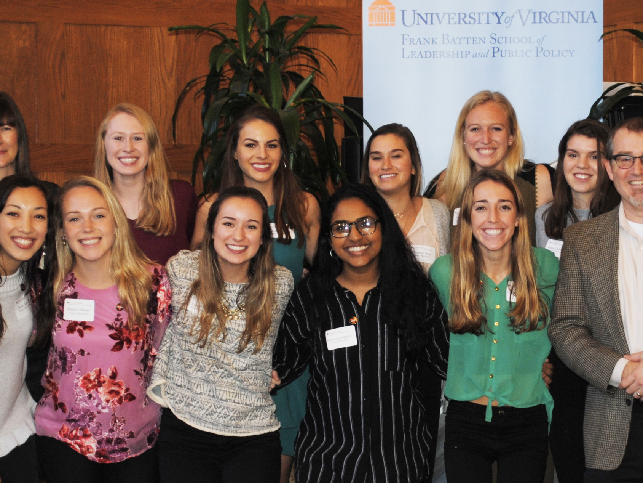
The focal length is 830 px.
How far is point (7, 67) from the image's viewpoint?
4760mm

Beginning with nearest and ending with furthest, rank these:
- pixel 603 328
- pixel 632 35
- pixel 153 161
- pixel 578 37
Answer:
pixel 603 328
pixel 153 161
pixel 578 37
pixel 632 35

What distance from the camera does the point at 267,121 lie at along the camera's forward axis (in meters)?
3.18

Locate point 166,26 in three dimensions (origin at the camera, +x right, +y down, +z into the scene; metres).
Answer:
(-0.95, -1.31, 5.02)

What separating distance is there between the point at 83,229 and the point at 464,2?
2.54 m

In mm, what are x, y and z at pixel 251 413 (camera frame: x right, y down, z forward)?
(-217, 531, 2590)

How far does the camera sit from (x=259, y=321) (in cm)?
265

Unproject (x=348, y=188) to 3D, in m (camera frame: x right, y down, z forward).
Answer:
(0.09, -0.18, 2.73)

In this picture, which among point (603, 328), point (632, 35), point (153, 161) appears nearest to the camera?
point (603, 328)

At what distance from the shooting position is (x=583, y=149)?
3030 mm

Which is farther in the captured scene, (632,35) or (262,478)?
(632,35)

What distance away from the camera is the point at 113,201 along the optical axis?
2.74 m

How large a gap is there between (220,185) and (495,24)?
1878mm

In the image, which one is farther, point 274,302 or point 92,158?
point 92,158

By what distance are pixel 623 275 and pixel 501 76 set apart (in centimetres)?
203

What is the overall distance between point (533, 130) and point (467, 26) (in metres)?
0.65

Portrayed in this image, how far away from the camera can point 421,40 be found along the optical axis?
4.33m

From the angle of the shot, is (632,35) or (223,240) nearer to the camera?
(223,240)

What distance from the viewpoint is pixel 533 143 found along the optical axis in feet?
14.0

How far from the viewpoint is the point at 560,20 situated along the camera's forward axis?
426 centimetres

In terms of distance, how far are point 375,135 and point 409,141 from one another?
0.45 feet

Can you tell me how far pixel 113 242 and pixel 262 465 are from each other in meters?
0.86

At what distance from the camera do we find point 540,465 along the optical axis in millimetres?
2533
